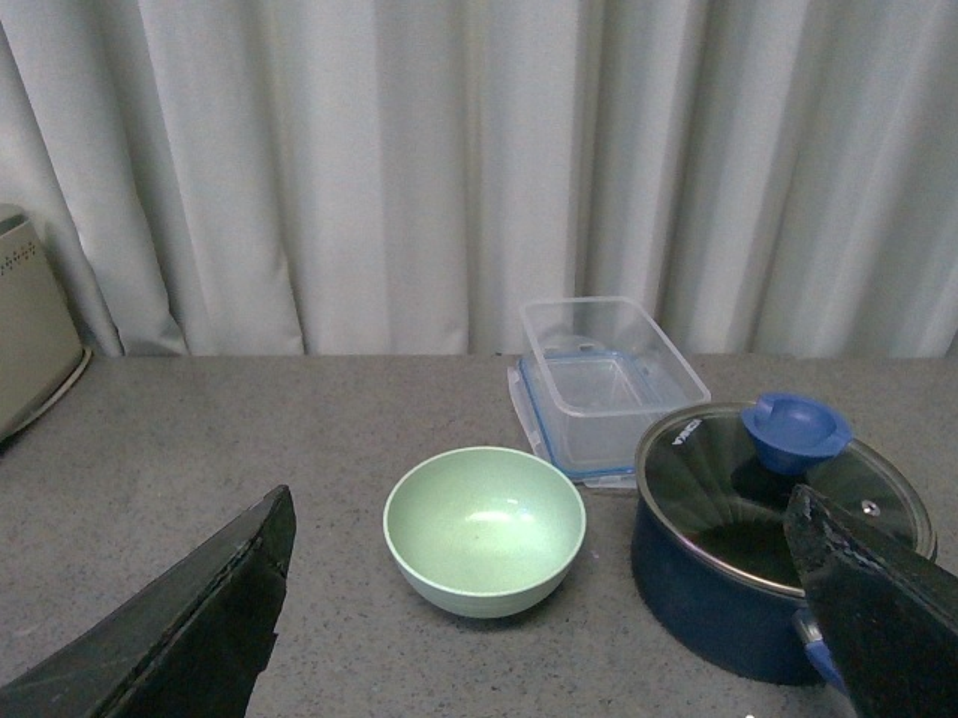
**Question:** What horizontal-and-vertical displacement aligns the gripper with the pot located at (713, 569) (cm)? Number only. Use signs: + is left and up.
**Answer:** -11.7, -18.5

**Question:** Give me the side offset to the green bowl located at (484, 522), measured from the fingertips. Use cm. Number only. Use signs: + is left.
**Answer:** +0.5

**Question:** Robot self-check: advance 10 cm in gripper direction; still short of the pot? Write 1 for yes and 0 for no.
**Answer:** 1

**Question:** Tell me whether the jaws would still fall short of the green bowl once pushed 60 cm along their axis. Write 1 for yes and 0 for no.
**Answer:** 0

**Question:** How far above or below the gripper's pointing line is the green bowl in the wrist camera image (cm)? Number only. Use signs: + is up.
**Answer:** -25.6

